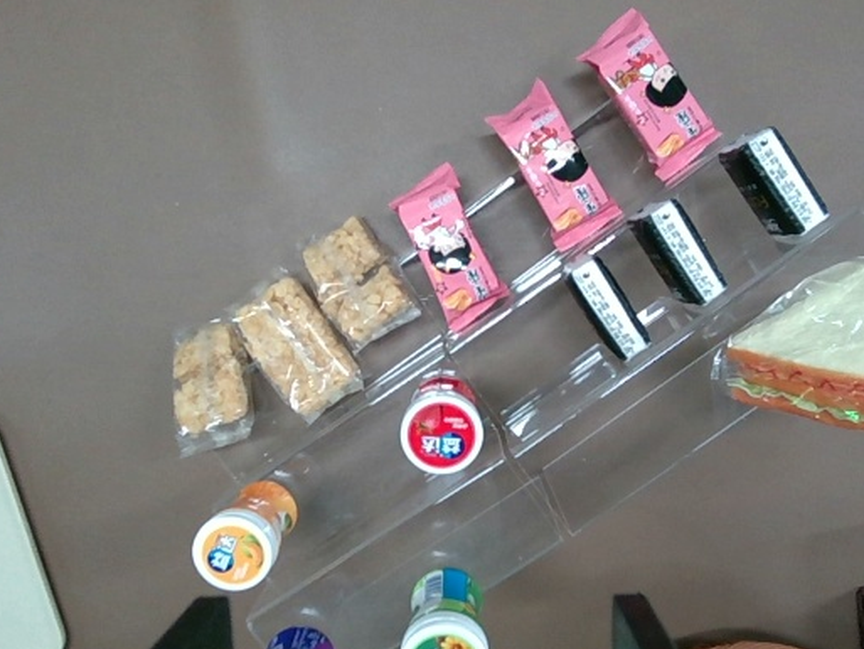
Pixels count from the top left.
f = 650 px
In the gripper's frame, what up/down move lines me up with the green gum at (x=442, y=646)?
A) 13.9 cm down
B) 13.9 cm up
A) 13.9 cm down
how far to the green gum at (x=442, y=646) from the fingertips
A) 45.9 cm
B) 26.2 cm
B) 26.2 cm
